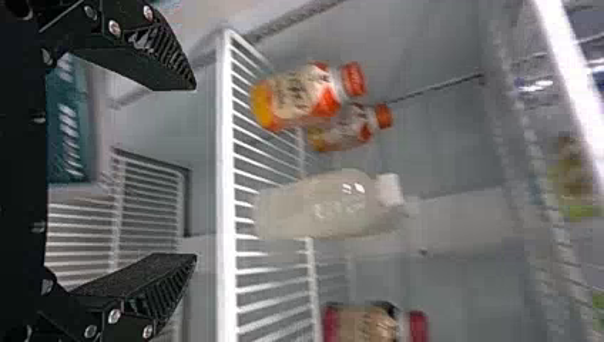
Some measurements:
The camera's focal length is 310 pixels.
> Relative to the camera, is the spot at pixel <32, 66> farther off than the orange-capped bottles @ <306, 97>? Yes or no?
no
> Where along the depth axis is the spot at pixel <339, 81>, counting from the camera? A rough figure will do. Spell it out.
thirty-four centimetres
> In this picture, how far from the camera is the spot at pixel <341, 218>? A rough figure will do. Spell it out.
thirty centimetres
> Tell me how far into the scene the spot at pixel <546, 247> sits, measured from the camera. A rough figure will do. Spell it out.
forty-two centimetres
> Can you tell if the spot at pixel <425, 158> is more than 100 centimetres away from the camera? Yes or no?
no
> Work out how far the spot at pixel <23, 223> is from the camera's viewpoint. A rough figure will do. Spell it out.
eight centimetres
> how far is it the orange-capped bottles @ <306, 97> to the spot at pixel <32, 66>
A rough figure will do. Spell it out.
twenty-seven centimetres
